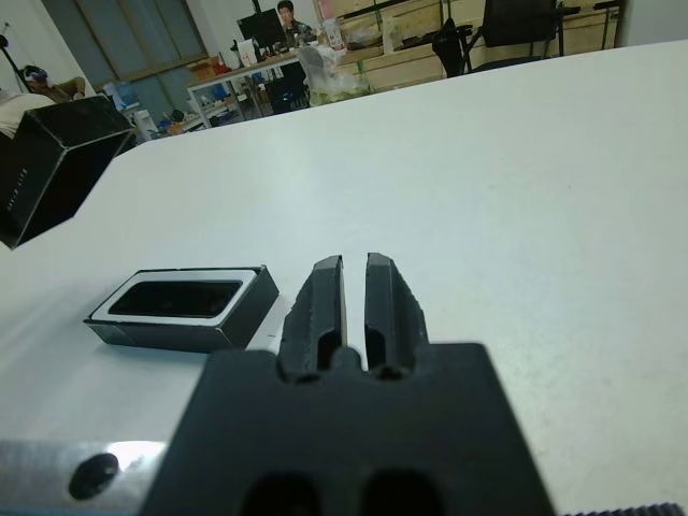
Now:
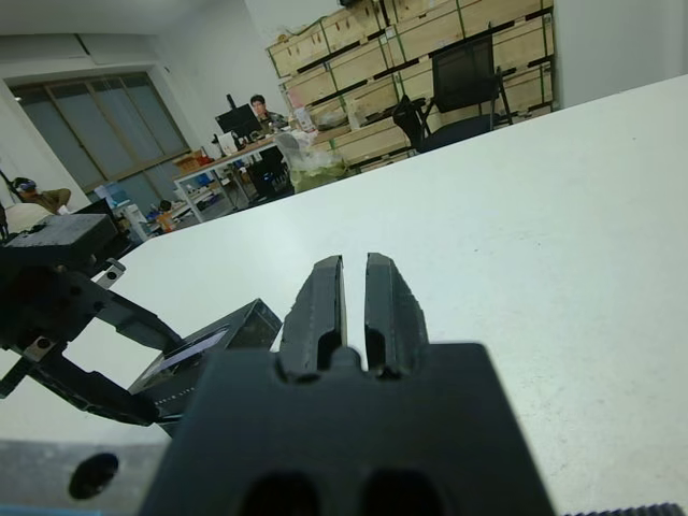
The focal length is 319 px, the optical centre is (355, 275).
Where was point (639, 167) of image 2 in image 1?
out of view
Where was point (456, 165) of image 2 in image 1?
[496, 92]
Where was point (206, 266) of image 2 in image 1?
[201, 174]
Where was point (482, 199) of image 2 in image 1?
[519, 131]
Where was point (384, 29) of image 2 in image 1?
out of view
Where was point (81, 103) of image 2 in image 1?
out of view
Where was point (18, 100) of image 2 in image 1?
out of view
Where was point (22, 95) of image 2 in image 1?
out of view
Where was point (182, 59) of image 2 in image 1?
out of view
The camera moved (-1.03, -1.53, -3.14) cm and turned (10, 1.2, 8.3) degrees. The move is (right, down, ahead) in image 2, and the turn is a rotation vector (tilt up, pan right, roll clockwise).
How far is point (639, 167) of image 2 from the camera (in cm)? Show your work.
Same point in image 1: out of view, so can't triangulate
Depth by eye ≈ 27.8 cm
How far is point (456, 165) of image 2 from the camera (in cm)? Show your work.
Same point in image 1: (496, 92)
Lens distortion: small
With the camera's turn undone = (496, 92) rotated by (-10, -1.2, -8.3) degrees = (455, 145)
Parallax in y = 145 − 165 = -20 px
Pixels from centre = 145 − 275 = -130 px
Depth = (focal length × move down − pixels from centre × move ahead) / parallax = (319 × (-1.53) − (-130) × (-3.14)) / (-20) = (-488.07 − 408.2) / (-20) = -896.27 / (-20) = 44.8 cm
